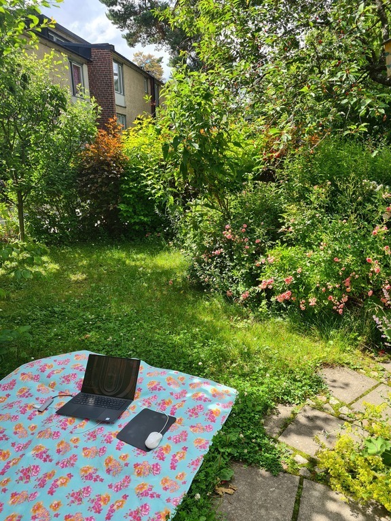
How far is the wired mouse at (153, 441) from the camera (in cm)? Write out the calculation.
Endpoints: (159, 432), (148, 449)
Physical span ~ 10.0 cm
Span in pixels = sqrt((159 - 148)**2 + (449 - 432)**2) = 20 px
Focal length ~ 390 px
Depth = focal length * physical span / span in pixels = 390 * 10.0 / 20 = 195.0 cm
